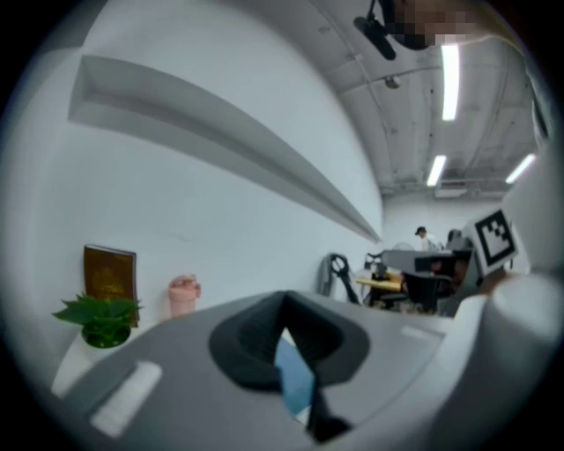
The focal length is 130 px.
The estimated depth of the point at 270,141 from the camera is 0.49 m.
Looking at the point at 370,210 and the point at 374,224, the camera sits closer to the point at 370,210.
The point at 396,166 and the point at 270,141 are 3.70 m apart.
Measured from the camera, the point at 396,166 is 2.53 m away.
